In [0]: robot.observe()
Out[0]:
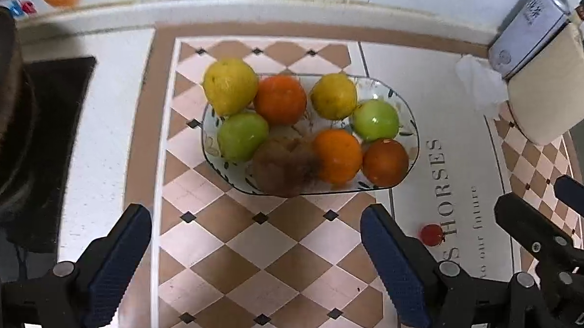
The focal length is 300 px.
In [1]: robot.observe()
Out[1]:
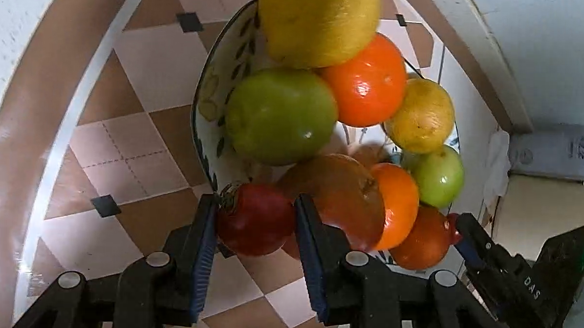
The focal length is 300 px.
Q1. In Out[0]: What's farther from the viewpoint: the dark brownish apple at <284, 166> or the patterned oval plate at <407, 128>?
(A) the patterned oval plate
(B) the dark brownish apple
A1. A

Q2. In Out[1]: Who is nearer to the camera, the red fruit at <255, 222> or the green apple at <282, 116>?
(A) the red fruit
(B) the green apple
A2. A

